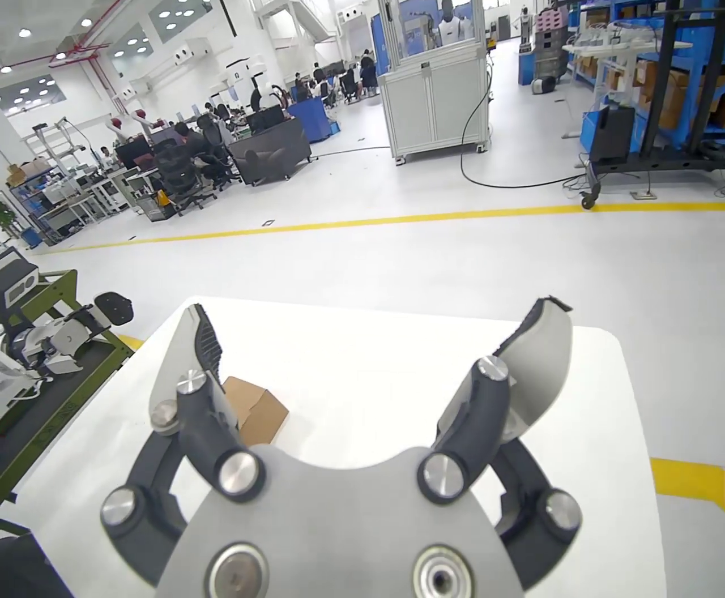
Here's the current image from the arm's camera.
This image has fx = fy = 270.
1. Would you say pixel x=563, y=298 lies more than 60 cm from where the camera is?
Yes.
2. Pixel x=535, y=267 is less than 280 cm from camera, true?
Yes.
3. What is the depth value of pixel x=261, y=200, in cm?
351.8 cm.
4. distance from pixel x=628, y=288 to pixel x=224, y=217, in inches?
About 149.7 in apart.
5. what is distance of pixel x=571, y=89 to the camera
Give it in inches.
Close to 140.4 in.
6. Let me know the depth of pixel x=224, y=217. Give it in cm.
I'd estimate 346.0 cm.
